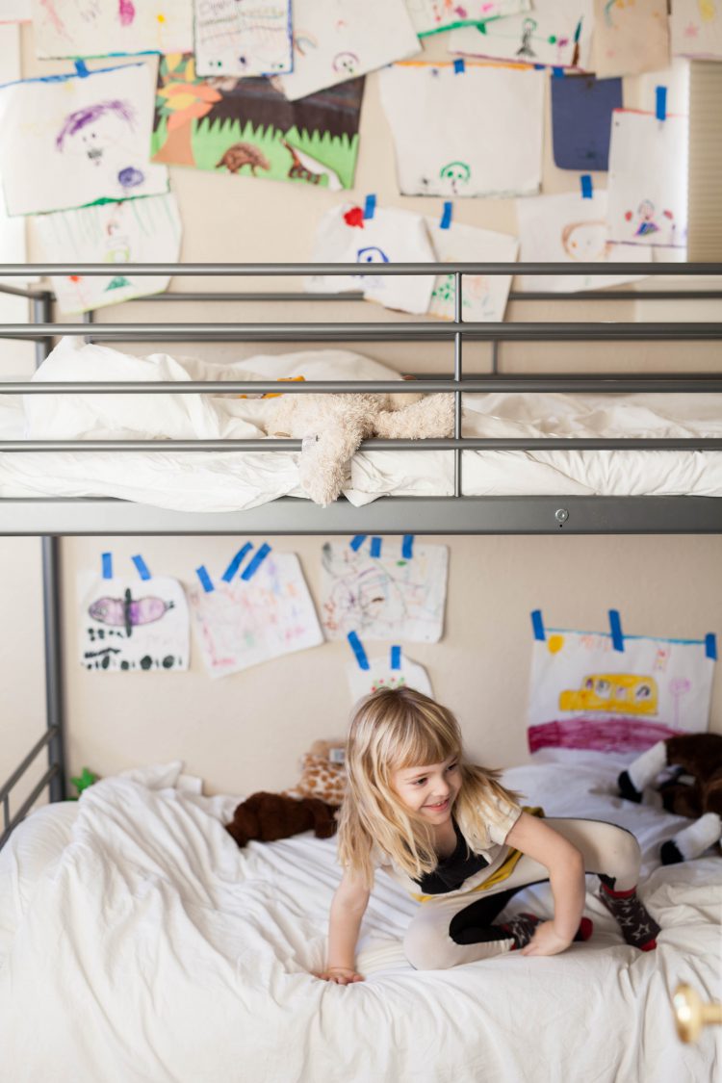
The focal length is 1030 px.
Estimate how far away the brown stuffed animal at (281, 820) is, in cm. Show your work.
Edges: (228, 822), (338, 811)
Physical size: about 24.4 cm
Apparent size = sqrt((338 - 228)^2 + (822 - 811)^2) = 111 px
Distance = focal length * physical size / apparent size = 1030 * 24.4 / 111 = 226.4 cm
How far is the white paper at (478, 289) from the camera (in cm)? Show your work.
Edges: (471, 225), (471, 322)
Physical size: about 22.2 cm
Apparent size = 322 - 225 = 97 px
Distance = focal length * physical size / apparent size = 1030 * 22.2 / 97 = 235.7 cm
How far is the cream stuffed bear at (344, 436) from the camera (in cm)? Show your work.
Edges: (263, 429), (454, 428)
Physical size: about 29.7 cm
Apparent size = sqrt((454 - 263)^2 + (429 - 428)^2) = 191 px
Distance = focal length * physical size / apparent size = 1030 * 29.7 / 191 = 160.2 cm
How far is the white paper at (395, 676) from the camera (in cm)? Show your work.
Edges: (348, 682), (428, 675)
Physical size: about 19.8 cm
Apparent size = sqrt((428 - 348)^2 + (682 - 675)^2) = 80 px
Distance = focal length * physical size / apparent size = 1030 * 19.8 / 80 = 254.9 cm
